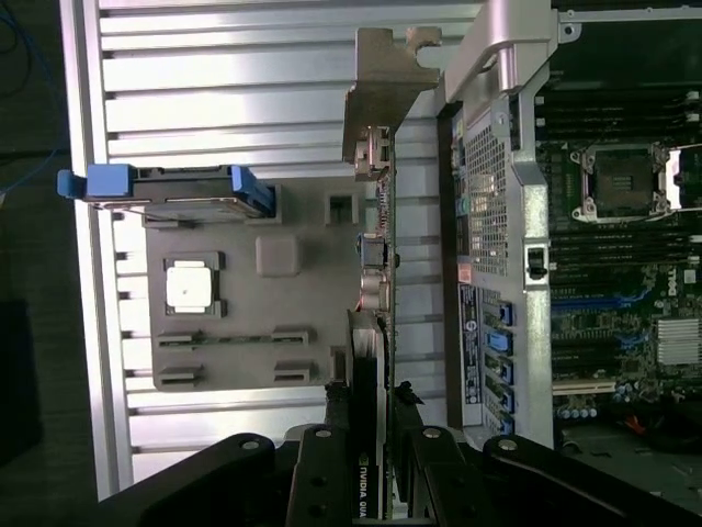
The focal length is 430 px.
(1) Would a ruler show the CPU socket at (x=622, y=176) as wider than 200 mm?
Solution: no
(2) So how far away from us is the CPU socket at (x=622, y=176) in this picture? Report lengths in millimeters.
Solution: 417
